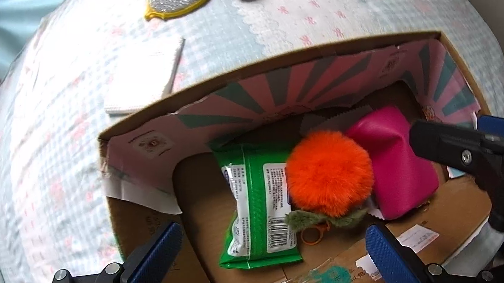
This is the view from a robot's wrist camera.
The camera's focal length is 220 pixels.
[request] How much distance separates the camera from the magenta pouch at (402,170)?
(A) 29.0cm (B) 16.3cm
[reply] (B)
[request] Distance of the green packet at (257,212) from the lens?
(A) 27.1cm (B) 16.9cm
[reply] (B)
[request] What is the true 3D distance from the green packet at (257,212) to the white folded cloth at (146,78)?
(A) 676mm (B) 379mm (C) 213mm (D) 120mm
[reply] (C)
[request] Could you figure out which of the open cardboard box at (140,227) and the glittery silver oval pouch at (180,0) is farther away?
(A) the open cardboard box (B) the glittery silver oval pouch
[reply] (B)
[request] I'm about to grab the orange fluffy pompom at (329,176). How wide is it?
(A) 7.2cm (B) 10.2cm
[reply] (A)
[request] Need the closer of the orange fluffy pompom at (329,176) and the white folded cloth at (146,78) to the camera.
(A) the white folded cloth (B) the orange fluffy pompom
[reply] (B)
